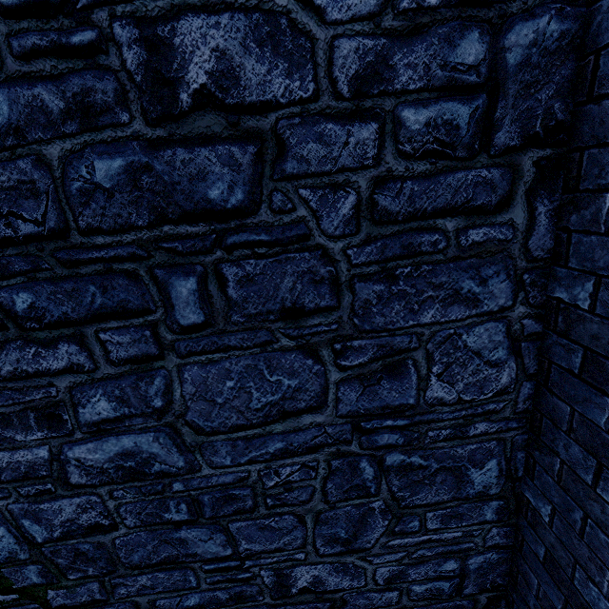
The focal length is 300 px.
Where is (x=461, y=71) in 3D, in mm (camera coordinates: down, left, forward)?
(-1048, -709, 1371)

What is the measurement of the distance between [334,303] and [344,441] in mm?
967

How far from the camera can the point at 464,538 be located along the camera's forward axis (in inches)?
93.0

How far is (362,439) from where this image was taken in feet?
6.61

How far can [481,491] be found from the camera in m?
2.21

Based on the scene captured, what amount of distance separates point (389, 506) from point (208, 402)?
5.01ft

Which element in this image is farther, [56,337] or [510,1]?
[56,337]

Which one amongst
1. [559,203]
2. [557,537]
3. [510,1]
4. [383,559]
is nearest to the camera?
[510,1]

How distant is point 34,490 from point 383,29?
10.9 feet

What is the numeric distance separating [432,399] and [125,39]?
2418mm

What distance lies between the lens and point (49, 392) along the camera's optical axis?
181 cm

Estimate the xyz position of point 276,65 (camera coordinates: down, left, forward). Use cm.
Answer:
(-105, 12, 134)

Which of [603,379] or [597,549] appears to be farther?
[597,549]

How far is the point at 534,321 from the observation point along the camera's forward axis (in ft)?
5.86

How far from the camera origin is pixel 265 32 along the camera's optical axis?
1.30m

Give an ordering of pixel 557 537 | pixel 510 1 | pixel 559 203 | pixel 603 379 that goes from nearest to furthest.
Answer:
pixel 510 1 < pixel 603 379 < pixel 559 203 < pixel 557 537

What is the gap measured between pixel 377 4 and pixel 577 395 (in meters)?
2.12

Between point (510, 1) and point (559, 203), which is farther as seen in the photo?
point (559, 203)

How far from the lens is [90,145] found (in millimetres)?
1407

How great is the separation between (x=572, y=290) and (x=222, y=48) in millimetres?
2035

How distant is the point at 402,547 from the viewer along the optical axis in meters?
2.37

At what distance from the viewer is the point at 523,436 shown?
206 cm

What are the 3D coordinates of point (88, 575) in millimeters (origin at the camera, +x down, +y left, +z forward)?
(2066, 1652, 2324)
